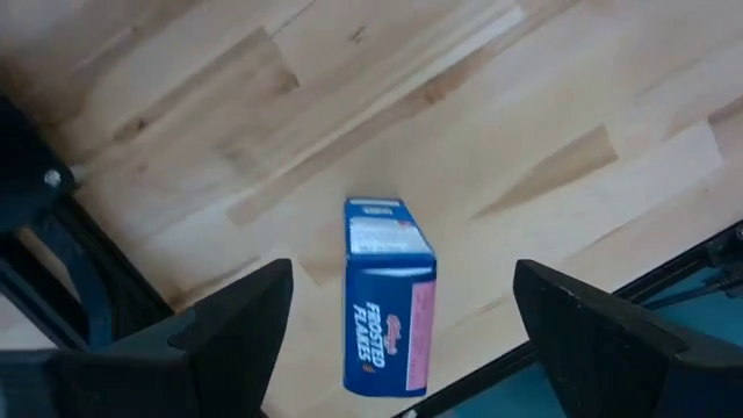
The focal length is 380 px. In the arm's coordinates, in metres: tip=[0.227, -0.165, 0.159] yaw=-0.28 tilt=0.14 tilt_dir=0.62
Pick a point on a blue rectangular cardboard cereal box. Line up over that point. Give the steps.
Blue rectangular cardboard cereal box: at (389, 294)
Going straight down, the gripper lands at: (368, 182)
Gap right in the image ≈ 0.000 m
Gap up in the image ≈ -0.029 m
Image right, in the arm's axes = (cos(yaw), sin(yaw)) = (cos(-0.28), sin(-0.28)) = (0.961, -0.276)
Image up, in the arm's axes = (-sin(yaw), cos(yaw)) = (0.276, 0.961)
Move = gap right × image right + gap up × image up = 0.000 × (0.961, -0.276) + (-0.029) × (0.276, 0.961) = (-0.008, -0.028) m
New position = tip + move = (0.227, -0.165) + (-0.008, -0.028) = (0.219, -0.193) m
Length of the move = √((-0.008)² + (-0.028)²) = 0.029 m
Lined up already (within 0.02 m)? 0.029 ≥ 0.02, so no
